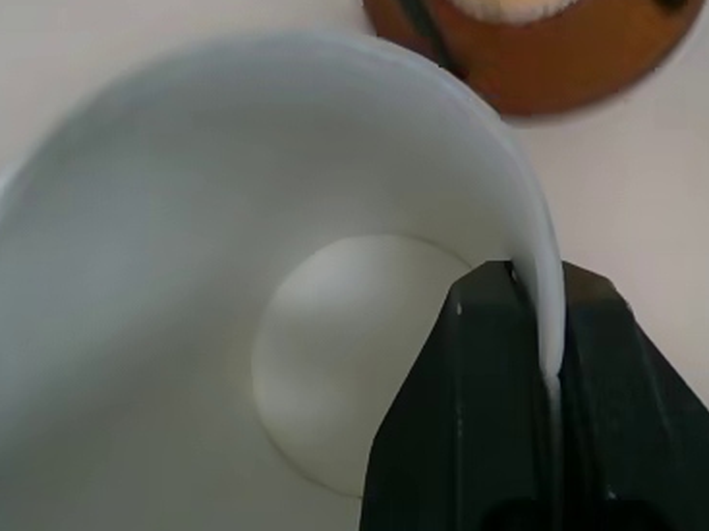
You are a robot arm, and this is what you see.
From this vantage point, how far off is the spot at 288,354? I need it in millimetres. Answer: 141
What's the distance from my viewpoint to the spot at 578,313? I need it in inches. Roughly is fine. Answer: 3
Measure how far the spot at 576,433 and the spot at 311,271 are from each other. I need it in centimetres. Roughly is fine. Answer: 8
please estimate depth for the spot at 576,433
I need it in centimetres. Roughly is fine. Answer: 6
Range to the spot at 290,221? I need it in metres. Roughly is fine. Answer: 0.13
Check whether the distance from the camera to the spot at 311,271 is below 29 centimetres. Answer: Yes
